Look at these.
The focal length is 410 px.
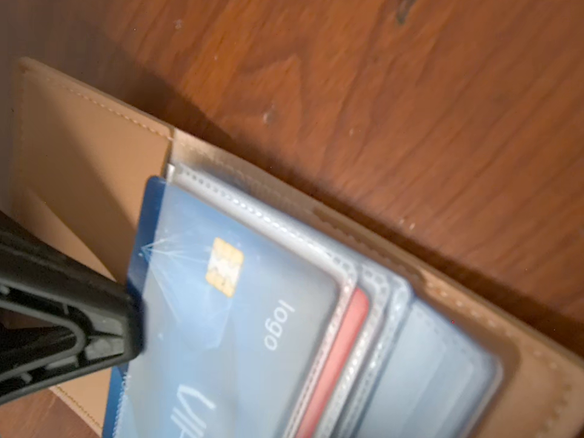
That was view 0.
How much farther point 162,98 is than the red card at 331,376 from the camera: 33 millimetres.
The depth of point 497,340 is 70 millimetres.
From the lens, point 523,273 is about 70 millimetres away.
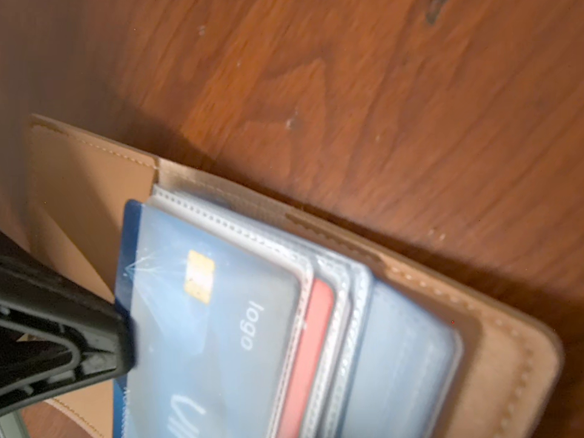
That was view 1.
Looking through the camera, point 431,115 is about 77 millimetres away.
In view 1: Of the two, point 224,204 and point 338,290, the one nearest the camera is point 338,290.
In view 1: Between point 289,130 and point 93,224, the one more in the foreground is point 289,130.
